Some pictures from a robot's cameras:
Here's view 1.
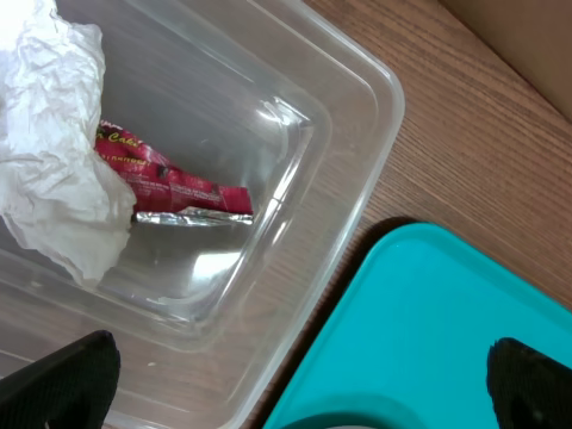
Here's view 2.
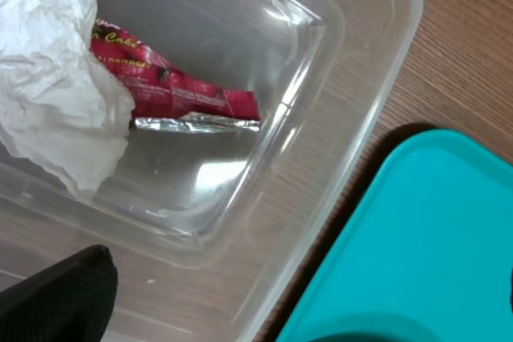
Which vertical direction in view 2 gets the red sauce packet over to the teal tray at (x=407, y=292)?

down

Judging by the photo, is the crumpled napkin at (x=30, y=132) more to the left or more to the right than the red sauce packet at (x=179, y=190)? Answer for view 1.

left

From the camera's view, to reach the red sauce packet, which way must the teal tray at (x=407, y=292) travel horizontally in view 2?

left

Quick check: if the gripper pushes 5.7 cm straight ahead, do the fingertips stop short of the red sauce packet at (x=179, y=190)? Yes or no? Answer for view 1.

yes

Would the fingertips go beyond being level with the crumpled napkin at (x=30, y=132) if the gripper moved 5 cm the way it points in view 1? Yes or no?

no

